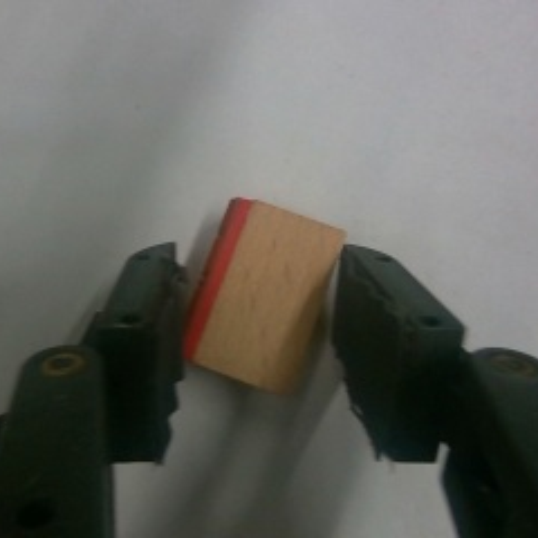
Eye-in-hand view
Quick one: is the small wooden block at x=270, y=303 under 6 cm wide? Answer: yes
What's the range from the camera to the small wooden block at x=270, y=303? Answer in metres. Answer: It's about 0.097 m away.
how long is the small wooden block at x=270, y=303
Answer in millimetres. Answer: About 35 mm.
